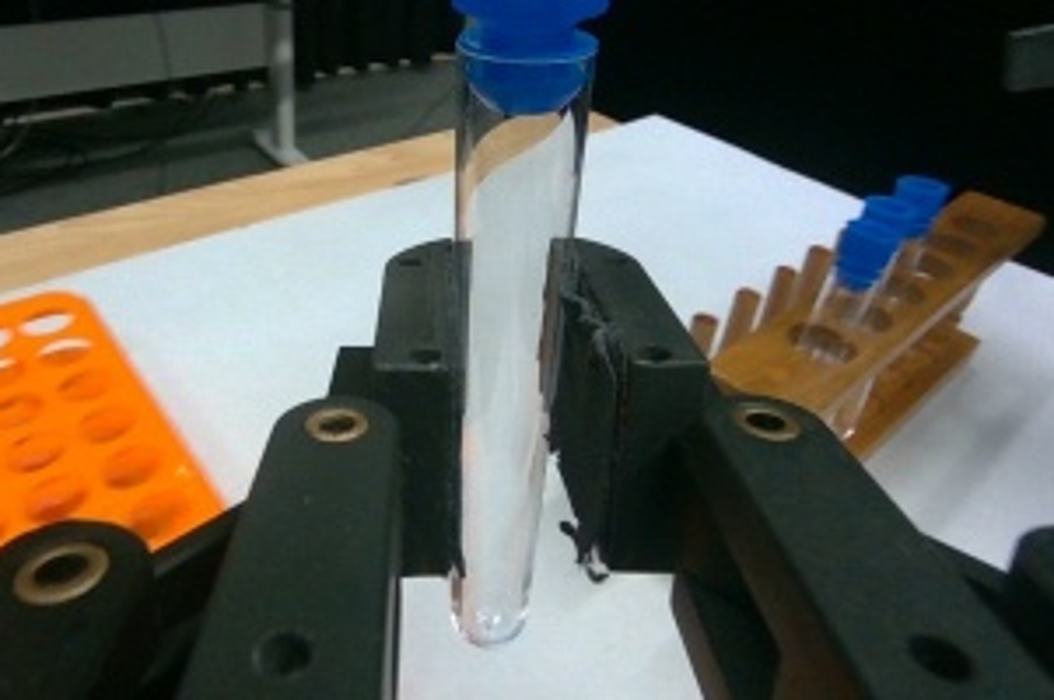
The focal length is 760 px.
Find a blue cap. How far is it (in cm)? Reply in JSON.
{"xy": [870, 243], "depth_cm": 23.4}
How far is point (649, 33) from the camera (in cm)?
124.1
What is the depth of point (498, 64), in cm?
6.4
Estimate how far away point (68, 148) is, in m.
1.926
